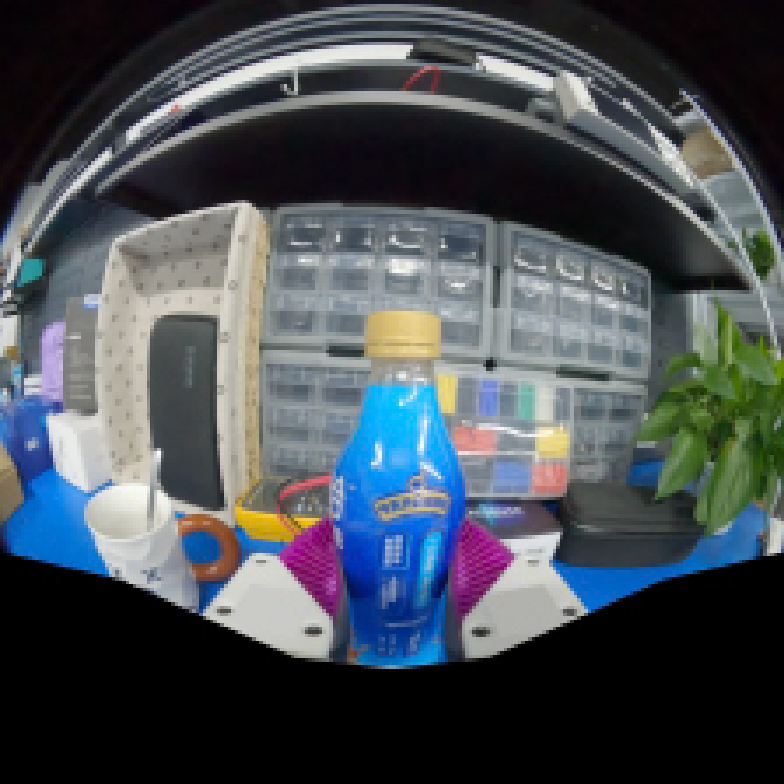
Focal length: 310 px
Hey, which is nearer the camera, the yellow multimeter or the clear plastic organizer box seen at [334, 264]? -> The yellow multimeter, it seems.
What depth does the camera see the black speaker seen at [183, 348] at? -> Around 255 mm.
